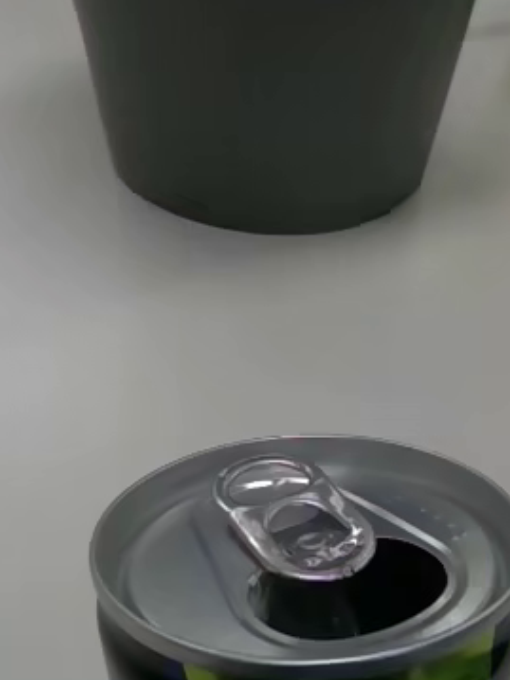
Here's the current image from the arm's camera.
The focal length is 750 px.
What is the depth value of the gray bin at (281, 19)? 10.8 inches.
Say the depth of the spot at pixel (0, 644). 7.6 inches.
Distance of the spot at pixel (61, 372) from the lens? 10.6 inches.
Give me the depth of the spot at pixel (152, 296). 11.9 inches.
